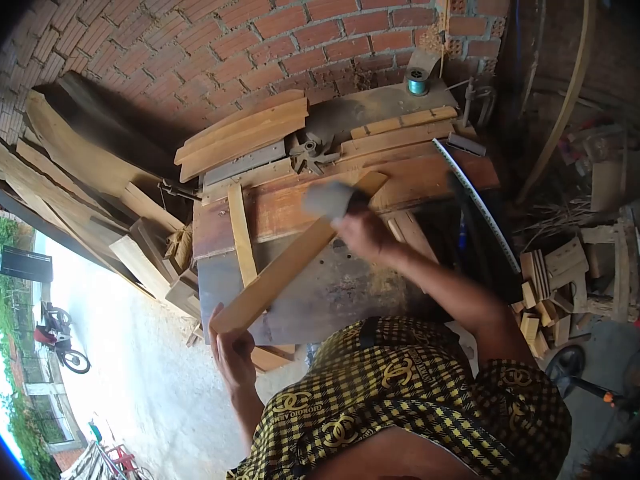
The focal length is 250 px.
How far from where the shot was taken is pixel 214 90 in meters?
0.852

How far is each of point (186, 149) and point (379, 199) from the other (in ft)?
2.309

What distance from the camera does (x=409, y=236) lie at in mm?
500

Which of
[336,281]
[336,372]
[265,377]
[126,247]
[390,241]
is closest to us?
[336,372]

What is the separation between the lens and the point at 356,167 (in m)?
0.602

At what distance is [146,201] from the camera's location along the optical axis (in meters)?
0.993

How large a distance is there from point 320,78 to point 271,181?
1.985 ft

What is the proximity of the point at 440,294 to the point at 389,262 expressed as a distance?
0.337 ft

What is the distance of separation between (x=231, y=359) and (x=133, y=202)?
111.5cm

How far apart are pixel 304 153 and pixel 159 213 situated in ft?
2.942

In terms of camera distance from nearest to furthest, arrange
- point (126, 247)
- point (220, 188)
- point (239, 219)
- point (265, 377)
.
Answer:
1. point (239, 219)
2. point (220, 188)
3. point (126, 247)
4. point (265, 377)

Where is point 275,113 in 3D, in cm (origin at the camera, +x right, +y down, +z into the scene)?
(-13.6, -37.7, 65.9)

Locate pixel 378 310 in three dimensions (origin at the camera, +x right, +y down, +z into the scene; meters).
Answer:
(0.131, 0.159, 0.531)

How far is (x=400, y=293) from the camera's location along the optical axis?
525mm

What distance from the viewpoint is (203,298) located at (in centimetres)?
70.2

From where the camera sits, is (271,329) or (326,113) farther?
(326,113)

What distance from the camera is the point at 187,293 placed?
0.992m

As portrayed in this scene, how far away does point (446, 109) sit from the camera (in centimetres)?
56.0

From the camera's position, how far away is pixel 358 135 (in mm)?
634

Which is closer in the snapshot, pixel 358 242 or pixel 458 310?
pixel 458 310

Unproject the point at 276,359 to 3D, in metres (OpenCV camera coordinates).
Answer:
(-0.261, 0.709, 1.331)

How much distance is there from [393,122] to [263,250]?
1.669 ft
